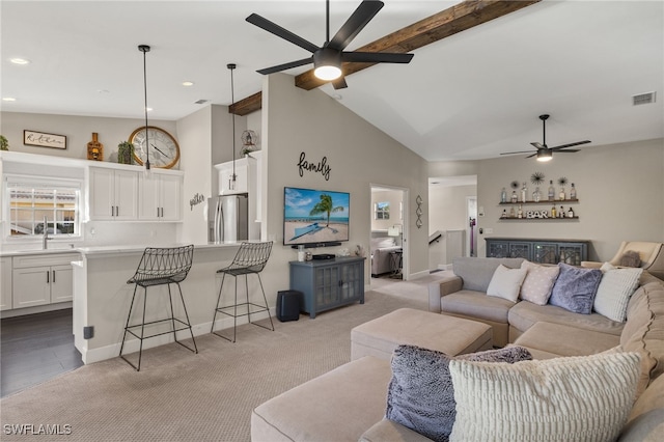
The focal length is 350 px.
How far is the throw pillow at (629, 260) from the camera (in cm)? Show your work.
Edges: (619, 261), (642, 261)
True span ≈ 32.3 cm
Apparent span = 642 - 619 = 23 px
Depth = focal length * true span / apparent span = 350 * 32.3 / 23 = 491.5 cm
